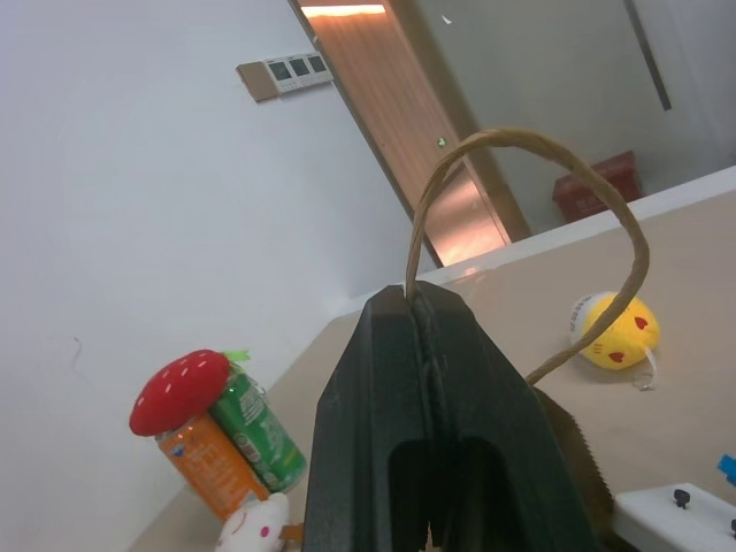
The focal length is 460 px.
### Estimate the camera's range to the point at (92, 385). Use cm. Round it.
62 centimeters

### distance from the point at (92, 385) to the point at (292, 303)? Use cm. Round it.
40 centimeters

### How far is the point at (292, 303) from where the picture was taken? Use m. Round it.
0.93 meters

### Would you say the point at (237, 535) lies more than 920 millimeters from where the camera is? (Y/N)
N

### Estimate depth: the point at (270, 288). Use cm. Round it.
90 centimeters

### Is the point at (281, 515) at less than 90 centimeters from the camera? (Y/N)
Y

